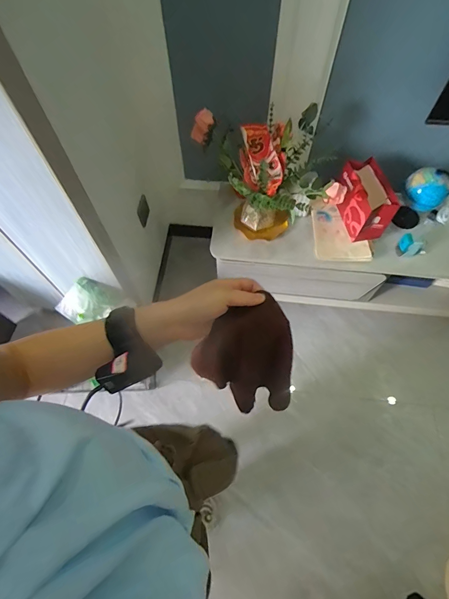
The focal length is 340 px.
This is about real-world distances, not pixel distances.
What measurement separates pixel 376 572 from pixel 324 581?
0.164 meters

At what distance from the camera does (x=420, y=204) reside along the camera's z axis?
103.5cm

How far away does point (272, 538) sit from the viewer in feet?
3.827

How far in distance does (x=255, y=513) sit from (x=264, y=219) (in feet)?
3.354

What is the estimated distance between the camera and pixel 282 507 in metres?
1.202

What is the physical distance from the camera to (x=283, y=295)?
1.320 m

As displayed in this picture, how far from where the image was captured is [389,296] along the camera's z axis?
1.376 meters

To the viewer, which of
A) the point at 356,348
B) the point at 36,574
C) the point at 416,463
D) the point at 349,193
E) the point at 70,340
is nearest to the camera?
the point at 36,574

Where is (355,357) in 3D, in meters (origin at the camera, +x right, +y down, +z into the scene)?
(0.547, 0.242, 1.414)

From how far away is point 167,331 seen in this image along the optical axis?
39.0 cm

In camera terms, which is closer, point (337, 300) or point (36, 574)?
point (36, 574)

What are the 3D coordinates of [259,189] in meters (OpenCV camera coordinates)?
(0.100, -0.317, 0.979)

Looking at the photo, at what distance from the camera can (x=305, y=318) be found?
1.464 m

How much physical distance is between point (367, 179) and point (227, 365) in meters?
0.847

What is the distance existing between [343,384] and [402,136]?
0.911m

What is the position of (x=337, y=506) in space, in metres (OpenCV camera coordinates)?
(0.393, 0.722, 1.183)

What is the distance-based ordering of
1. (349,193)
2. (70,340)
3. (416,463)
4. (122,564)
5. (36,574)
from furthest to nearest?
(416,463)
(349,193)
(70,340)
(122,564)
(36,574)

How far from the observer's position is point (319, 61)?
908 mm

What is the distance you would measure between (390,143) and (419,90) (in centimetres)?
16.1

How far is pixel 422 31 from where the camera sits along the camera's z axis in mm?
838

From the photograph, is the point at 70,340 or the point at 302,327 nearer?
the point at 70,340

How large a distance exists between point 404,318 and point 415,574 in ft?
2.827

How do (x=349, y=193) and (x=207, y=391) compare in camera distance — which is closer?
(x=349, y=193)
